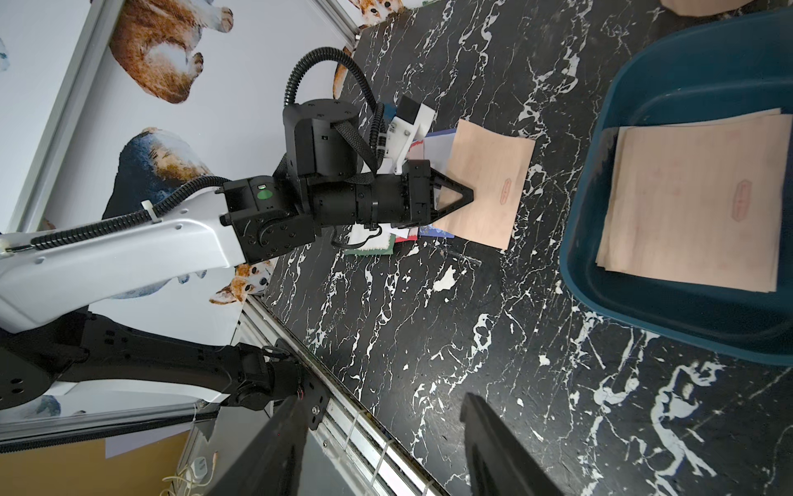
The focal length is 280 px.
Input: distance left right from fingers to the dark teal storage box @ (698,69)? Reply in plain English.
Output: Lining my fingers up with the dark teal storage box @ (698,69) takes a sideways move of 28.5 centimeters to the right.
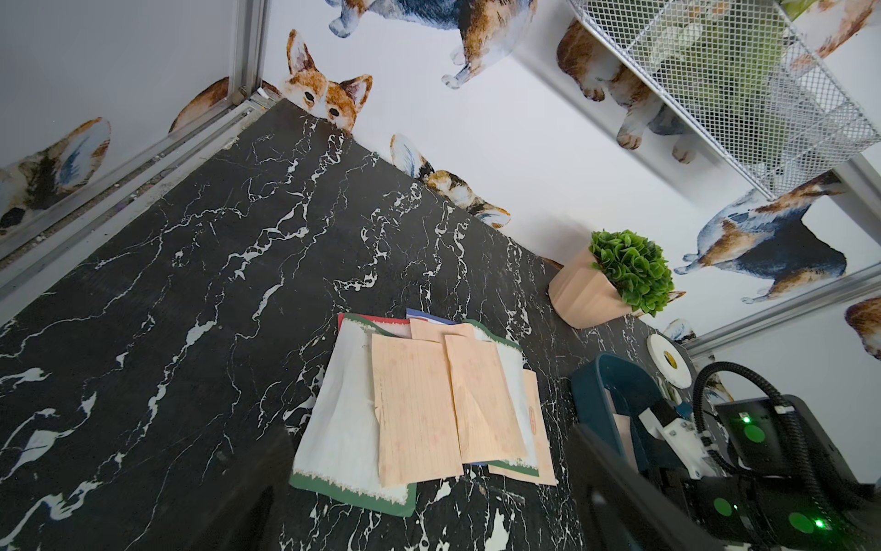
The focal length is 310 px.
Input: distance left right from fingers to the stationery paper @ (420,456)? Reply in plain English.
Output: Lining my fingers up with the stationery paper @ (420,456) takes a sideways move of 1.1 centimeters to the left.
